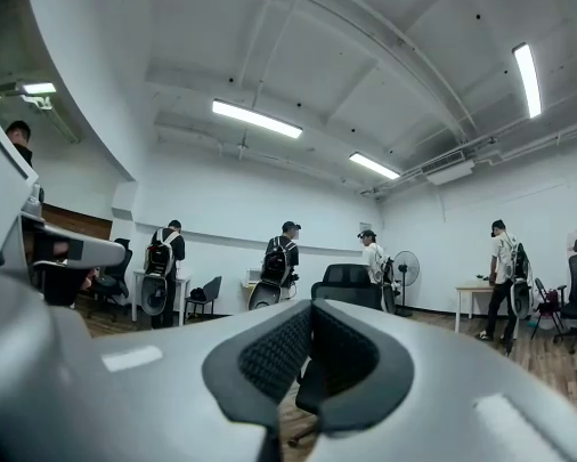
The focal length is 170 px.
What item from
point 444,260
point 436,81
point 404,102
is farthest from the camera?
point 444,260

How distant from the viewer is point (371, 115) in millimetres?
2282

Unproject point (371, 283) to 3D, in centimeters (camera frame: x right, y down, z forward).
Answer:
(60.8, 40.5, 118.2)

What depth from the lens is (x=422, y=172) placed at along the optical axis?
2.78 m

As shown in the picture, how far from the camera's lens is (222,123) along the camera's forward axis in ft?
8.92

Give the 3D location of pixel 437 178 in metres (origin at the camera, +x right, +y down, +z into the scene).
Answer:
(3.048, -1.041, 2.678)

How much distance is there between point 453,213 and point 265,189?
4101 mm

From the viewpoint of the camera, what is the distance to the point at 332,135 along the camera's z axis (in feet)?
8.49

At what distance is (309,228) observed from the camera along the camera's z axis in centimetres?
378.7

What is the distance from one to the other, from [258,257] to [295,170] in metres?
2.08

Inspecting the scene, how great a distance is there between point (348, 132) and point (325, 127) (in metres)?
0.50

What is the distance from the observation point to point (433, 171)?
256.3 centimetres

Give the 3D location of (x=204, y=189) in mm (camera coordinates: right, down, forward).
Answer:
(-1594, -746, 3090)

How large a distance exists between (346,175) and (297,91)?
7.248 ft

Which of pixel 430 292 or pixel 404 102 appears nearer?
pixel 404 102

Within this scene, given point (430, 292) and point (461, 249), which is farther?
point (430, 292)

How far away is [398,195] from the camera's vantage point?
407.4 cm

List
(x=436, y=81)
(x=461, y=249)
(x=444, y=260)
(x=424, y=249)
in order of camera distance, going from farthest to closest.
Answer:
1. (x=424, y=249)
2. (x=444, y=260)
3. (x=461, y=249)
4. (x=436, y=81)

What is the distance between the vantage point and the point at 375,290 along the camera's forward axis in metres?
1.15

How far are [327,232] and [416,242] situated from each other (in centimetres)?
222.9

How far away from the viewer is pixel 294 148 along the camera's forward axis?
10.727ft

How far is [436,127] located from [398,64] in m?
1.64

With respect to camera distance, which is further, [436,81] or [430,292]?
[430,292]
